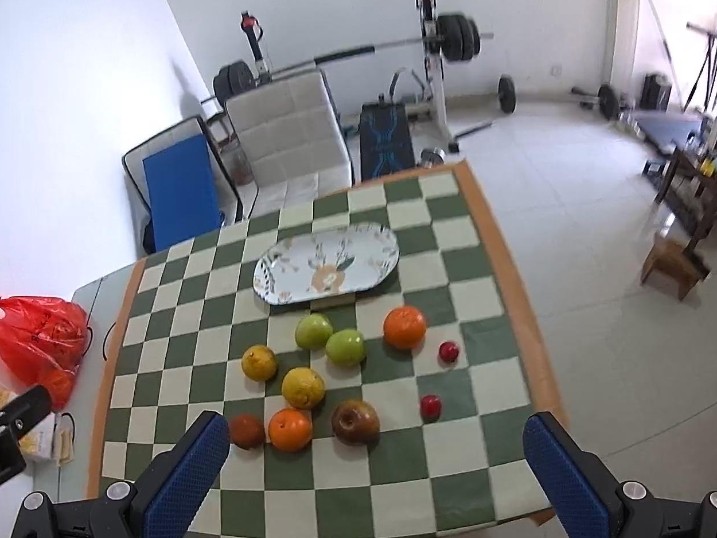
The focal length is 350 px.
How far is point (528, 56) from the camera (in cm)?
188.2
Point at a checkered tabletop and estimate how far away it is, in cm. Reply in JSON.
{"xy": [436, 474], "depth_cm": 46.5}
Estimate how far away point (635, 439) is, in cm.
100.5
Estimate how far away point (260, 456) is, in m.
0.51
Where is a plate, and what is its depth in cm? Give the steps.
Location: (327, 264)
Edge pixels: (253, 277), (398, 250)
Size in the image = sqrt((398 - 253)^2 + (277 - 250)^2) = 147 px
Real size: about 28.7 cm
Depth = focal length * real size / size in the image = 350 * 28.7 / 147 = 68.3 cm
